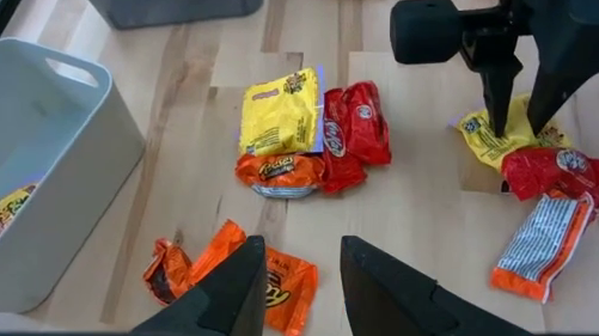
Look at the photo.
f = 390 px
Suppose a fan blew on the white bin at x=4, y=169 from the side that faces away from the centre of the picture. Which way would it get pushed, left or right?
Right
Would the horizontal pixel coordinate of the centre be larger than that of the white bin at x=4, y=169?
Yes
